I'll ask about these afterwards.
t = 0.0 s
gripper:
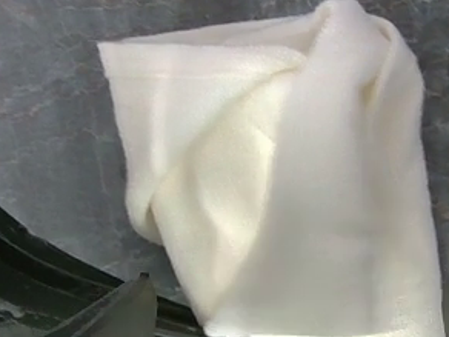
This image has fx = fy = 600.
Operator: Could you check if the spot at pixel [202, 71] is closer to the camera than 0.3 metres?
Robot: yes
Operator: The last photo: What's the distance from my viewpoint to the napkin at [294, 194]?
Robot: 0.150 metres
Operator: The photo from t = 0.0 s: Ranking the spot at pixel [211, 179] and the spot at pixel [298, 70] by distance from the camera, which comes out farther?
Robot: the spot at pixel [211, 179]
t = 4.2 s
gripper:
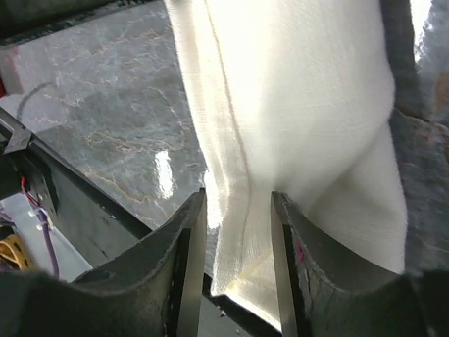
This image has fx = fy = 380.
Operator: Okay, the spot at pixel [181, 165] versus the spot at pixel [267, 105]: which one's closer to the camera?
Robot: the spot at pixel [267, 105]
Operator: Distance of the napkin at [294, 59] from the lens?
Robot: 0.114 metres
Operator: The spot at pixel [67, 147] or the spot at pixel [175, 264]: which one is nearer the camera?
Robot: the spot at pixel [175, 264]
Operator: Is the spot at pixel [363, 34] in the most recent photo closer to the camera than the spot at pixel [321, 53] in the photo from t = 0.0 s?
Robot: yes
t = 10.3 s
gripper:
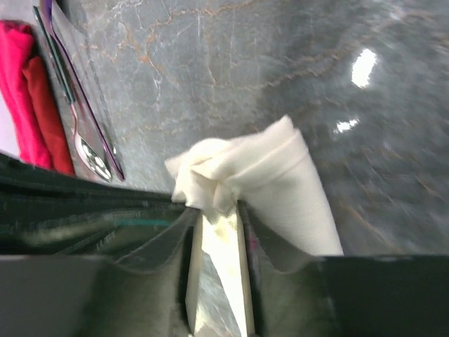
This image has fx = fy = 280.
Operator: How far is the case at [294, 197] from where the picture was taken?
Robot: 0.123 metres
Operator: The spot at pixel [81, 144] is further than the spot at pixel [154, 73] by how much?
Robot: 0.111 metres
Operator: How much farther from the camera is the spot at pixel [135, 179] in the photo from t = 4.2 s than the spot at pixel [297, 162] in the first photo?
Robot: 0.119 metres
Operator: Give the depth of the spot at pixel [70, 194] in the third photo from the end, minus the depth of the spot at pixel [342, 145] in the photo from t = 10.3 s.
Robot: 0.132 metres
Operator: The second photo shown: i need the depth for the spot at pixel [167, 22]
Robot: 0.168 metres
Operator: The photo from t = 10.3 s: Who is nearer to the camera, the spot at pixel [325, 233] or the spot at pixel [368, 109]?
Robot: the spot at pixel [368, 109]
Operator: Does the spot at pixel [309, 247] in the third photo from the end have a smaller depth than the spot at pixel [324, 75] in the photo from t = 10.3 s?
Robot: no
